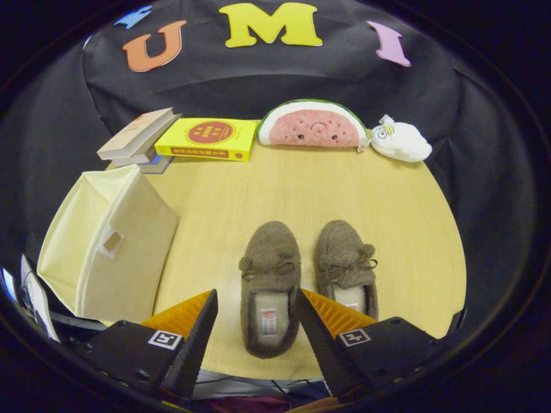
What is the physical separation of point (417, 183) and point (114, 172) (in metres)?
0.710

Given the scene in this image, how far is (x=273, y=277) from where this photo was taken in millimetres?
200

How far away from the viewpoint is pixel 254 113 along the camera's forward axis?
669mm

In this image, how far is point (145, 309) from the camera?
0.640ft

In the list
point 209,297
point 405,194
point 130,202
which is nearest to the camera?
point 209,297

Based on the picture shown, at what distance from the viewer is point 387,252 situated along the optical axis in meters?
0.290

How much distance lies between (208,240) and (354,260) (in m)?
0.242

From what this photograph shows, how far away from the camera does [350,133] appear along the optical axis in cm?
43.2

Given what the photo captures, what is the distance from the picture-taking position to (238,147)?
426 mm

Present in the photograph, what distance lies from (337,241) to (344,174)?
231 mm

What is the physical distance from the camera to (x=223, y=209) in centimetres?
35.6

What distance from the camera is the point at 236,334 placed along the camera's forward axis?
0.208 meters

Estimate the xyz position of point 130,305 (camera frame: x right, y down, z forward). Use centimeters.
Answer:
(-20.8, 16.7, 16.4)

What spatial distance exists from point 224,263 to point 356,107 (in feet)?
2.580

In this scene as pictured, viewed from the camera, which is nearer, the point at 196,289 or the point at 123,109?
the point at 196,289

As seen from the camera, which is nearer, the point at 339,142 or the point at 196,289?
the point at 196,289

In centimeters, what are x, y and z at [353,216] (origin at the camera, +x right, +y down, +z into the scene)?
(15.4, 2.2, 34.1)

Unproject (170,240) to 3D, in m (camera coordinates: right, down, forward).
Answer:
(-0.194, 0.072, 0.300)

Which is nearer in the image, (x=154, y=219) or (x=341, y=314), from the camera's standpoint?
(x=341, y=314)

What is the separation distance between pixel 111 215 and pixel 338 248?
0.311 metres

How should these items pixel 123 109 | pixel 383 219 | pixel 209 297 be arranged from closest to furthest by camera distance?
1. pixel 209 297
2. pixel 383 219
3. pixel 123 109

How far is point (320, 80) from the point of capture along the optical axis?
520 millimetres

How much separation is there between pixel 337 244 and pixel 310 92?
2.150 feet
